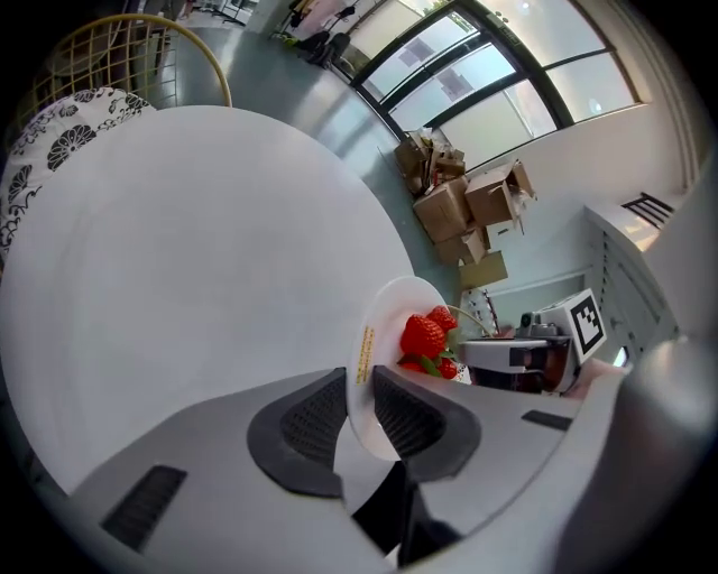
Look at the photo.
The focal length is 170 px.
<question>Next: point <203, 261> or the strawberries near <425, 336>, which is closer to the camera?</question>
<answer>Point <203, 261></answer>
<question>Is distance camera to point <445, 320> smaller than 250 millimeters? Return a boolean.</question>
<answer>True</answer>
<question>distance camera point <459, 219>
[mm]</question>
<answer>1718 millimeters</answer>
<question>Let me know the depth of point <424, 133>. [mm]</question>
<answer>1807 millimeters</answer>
